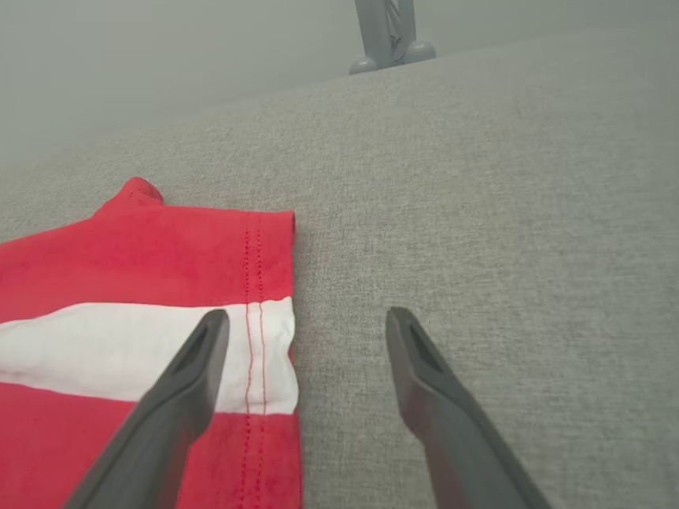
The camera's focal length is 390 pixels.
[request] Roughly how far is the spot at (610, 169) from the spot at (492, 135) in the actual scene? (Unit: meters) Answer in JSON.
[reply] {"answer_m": 0.050}
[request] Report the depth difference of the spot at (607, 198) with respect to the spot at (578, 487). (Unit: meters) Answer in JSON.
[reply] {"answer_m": 0.055}
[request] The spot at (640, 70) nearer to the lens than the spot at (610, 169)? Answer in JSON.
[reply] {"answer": false}
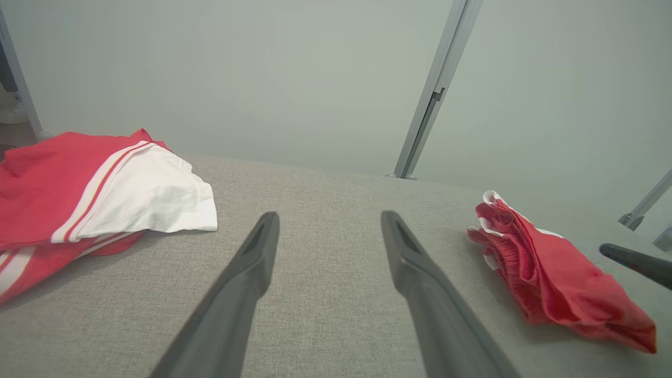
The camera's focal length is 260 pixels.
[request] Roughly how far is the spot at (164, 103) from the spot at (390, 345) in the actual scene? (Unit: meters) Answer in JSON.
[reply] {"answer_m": 0.714}
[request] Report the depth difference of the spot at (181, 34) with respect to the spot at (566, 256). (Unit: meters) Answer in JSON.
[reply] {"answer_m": 0.291}
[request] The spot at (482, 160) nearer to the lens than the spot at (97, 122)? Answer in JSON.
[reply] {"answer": false}
